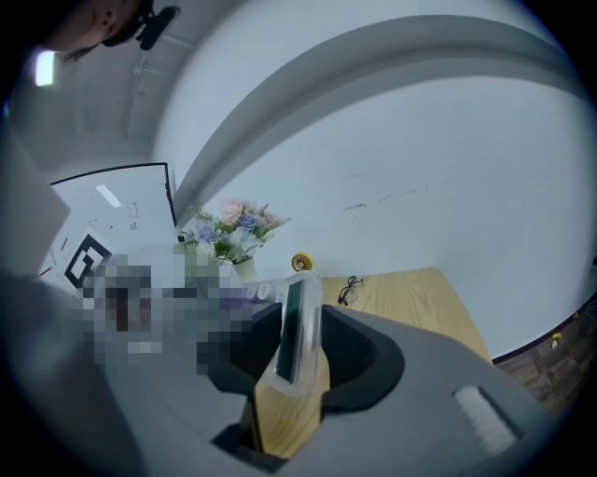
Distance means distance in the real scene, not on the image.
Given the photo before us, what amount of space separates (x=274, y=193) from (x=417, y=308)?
0.603 m

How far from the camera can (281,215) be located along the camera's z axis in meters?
0.583

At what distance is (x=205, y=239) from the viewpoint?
22.0cm

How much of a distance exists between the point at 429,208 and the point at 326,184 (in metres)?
0.336

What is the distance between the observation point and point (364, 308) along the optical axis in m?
0.309

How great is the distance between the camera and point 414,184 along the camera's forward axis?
33.3cm

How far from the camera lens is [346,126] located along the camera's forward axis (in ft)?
1.249

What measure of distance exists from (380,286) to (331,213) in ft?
0.927

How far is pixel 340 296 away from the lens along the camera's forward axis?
377 millimetres

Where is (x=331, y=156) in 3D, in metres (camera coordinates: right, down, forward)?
(0.102, -0.265, 0.432)

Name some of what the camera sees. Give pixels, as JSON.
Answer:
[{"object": "greenish display", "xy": [291, 321]}]

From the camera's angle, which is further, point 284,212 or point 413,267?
point 284,212

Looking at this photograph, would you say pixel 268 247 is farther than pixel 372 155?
Yes

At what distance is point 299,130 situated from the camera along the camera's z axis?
0.457m

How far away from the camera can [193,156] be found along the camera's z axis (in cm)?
57.7

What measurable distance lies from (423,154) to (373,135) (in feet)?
0.520

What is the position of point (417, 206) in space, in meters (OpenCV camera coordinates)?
(0.342, -0.087, 0.342)

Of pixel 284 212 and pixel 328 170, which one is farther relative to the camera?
pixel 284 212
